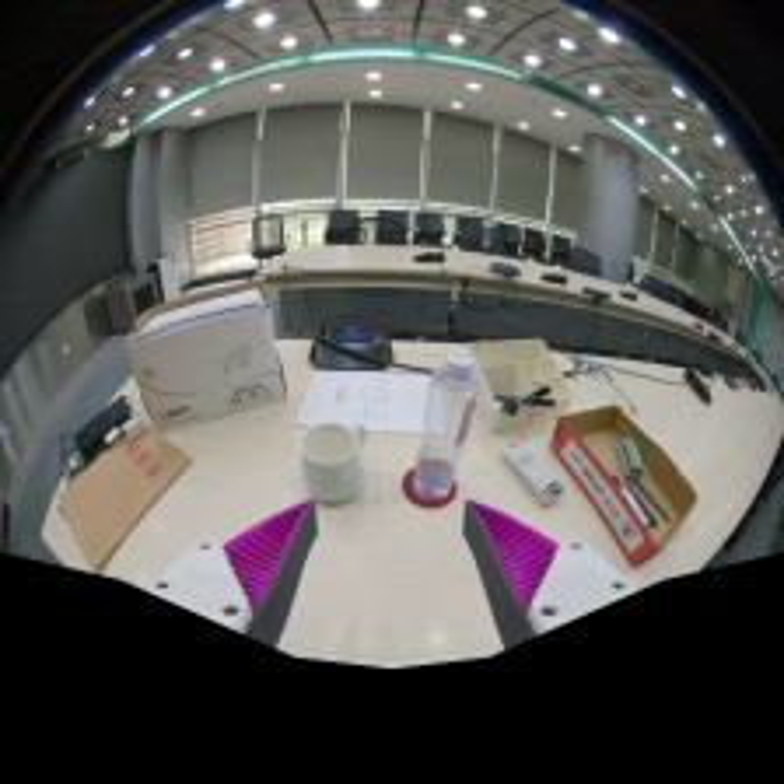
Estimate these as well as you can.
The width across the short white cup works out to 7.6 centimeters.
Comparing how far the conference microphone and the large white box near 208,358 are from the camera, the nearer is the large white box.
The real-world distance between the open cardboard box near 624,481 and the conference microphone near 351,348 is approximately 71.7 centimeters.
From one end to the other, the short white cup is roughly 11.5 centimeters.
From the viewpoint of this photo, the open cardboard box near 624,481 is 47.4 centimeters away.
